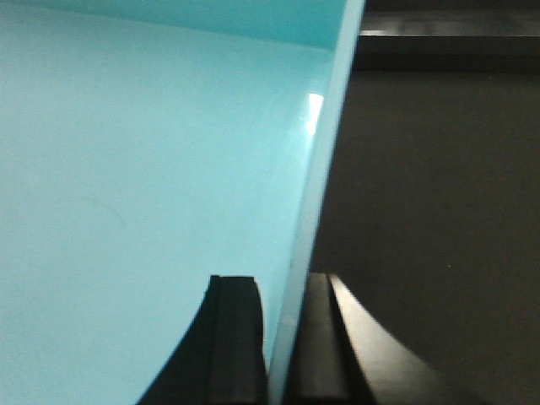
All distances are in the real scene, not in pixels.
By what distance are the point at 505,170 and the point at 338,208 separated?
268 mm

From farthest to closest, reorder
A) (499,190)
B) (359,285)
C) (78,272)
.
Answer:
(499,190) → (359,285) → (78,272)

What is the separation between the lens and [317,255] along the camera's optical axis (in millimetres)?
586

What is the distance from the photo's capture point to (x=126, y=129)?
216 millimetres

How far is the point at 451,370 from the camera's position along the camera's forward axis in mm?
450

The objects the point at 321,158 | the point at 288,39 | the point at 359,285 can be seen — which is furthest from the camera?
the point at 359,285

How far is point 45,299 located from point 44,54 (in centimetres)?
13.3

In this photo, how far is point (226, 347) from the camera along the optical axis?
0.272ft

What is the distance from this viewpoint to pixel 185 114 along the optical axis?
0.216m

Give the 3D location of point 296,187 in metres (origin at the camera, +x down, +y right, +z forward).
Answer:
(-0.001, 0.013, 0.201)

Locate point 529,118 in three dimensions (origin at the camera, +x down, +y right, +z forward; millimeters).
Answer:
(-125, 454, 732)

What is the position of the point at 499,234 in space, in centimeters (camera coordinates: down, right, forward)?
(6.0, 31.4, 57.1)

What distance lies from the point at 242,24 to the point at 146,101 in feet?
0.213

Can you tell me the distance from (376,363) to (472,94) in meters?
0.795

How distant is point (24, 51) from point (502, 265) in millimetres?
555

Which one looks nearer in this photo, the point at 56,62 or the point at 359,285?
the point at 56,62

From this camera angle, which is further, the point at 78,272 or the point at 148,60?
the point at 148,60

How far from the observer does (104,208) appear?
0.206m

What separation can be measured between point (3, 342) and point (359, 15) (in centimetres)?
20.2

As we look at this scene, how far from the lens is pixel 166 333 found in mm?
184

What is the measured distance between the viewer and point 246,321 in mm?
92

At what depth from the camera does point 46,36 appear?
9.32 inches

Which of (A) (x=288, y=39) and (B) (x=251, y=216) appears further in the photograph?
(A) (x=288, y=39)
